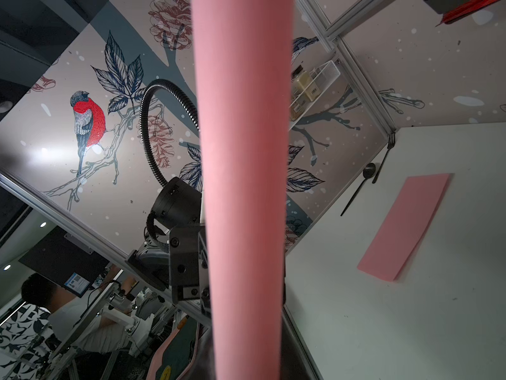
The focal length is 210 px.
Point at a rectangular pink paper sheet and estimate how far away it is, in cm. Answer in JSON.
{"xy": [408, 218], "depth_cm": 53.6}
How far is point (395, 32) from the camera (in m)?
0.602
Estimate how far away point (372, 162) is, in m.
0.788
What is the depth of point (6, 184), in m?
0.618
